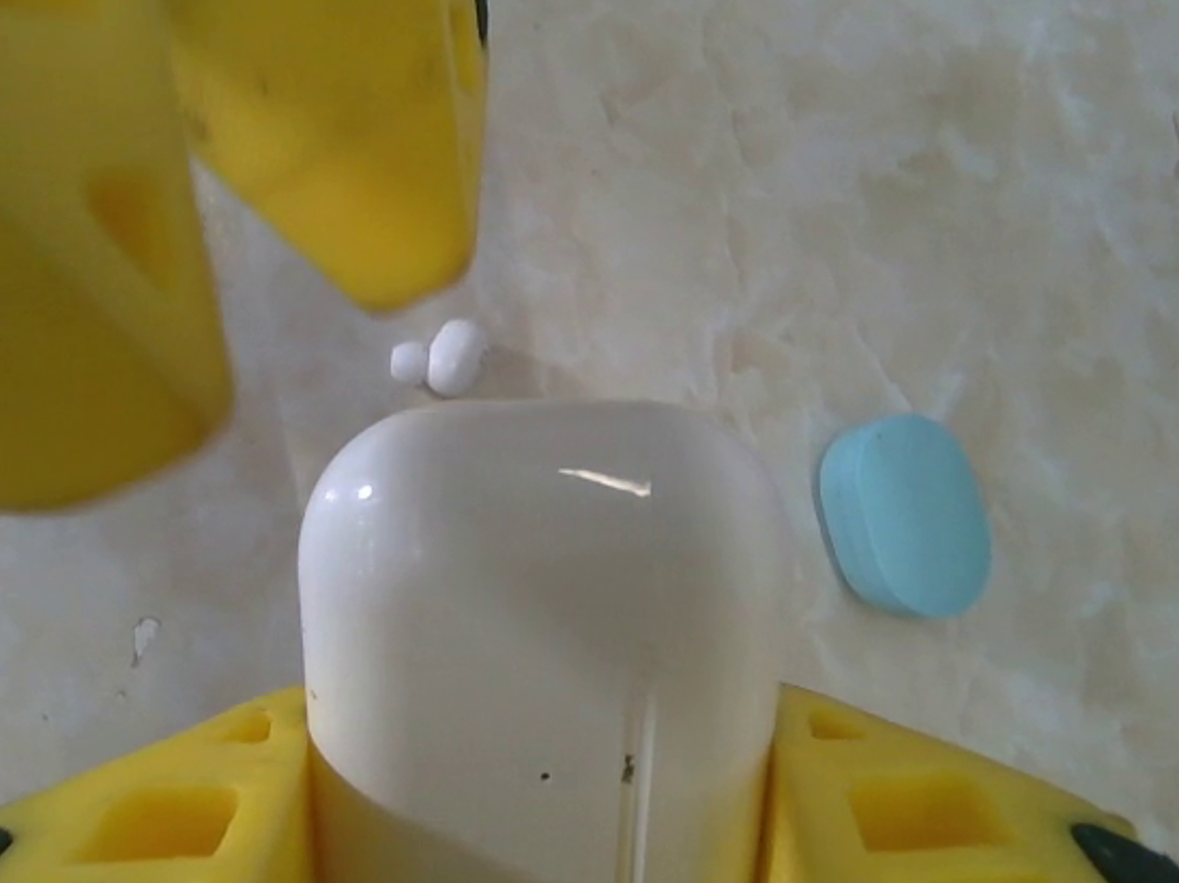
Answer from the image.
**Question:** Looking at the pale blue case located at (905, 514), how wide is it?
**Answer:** ~4.6 centimeters

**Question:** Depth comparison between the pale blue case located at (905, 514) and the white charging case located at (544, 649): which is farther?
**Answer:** the pale blue case

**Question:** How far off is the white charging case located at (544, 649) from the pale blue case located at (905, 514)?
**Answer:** ~20.4 centimeters

